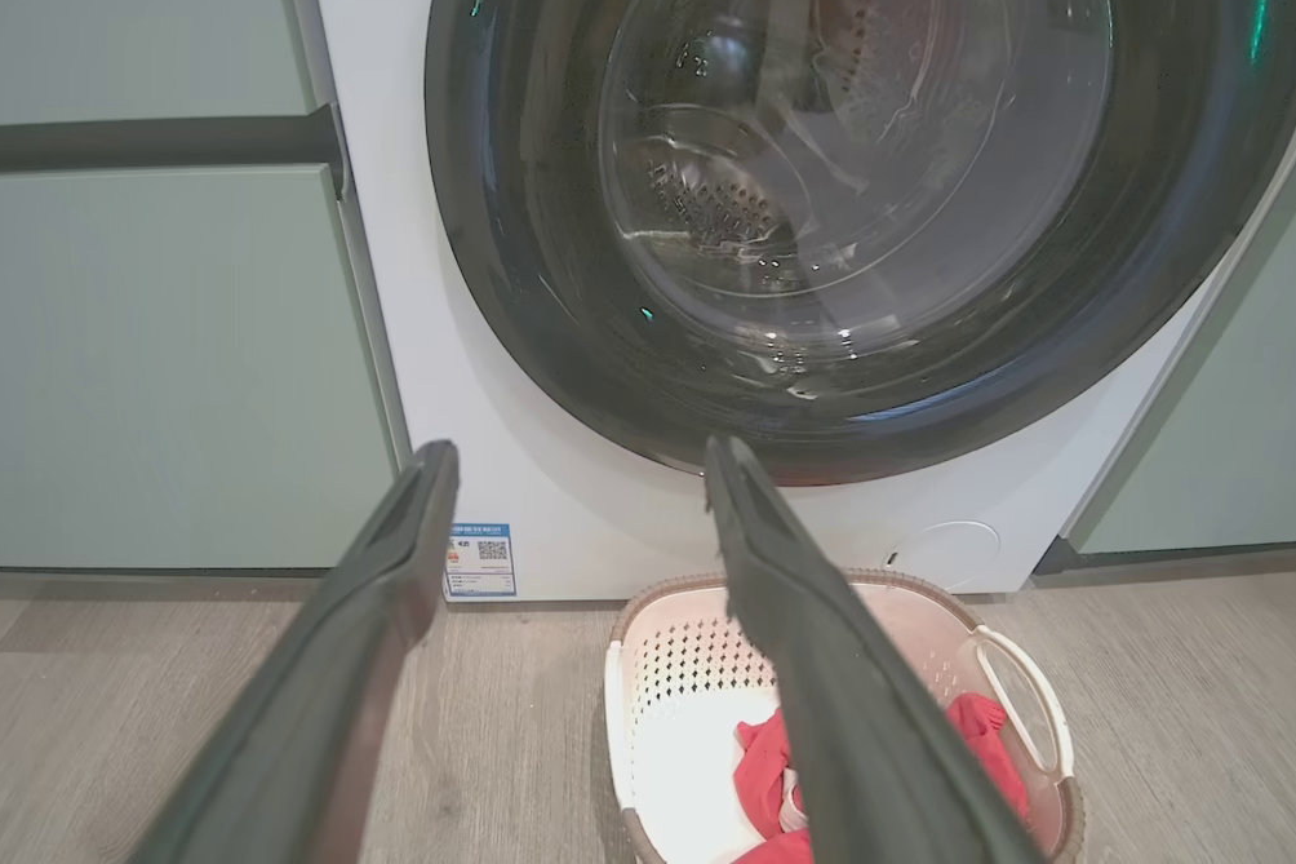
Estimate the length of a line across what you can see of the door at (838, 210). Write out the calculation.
Real span ≈ 47.2 cm
Edges: (440, 210), (1243, 210)
Span in the image = 1243 − 440 = 803 px
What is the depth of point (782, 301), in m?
0.465
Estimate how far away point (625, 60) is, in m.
0.368
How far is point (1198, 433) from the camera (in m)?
0.533
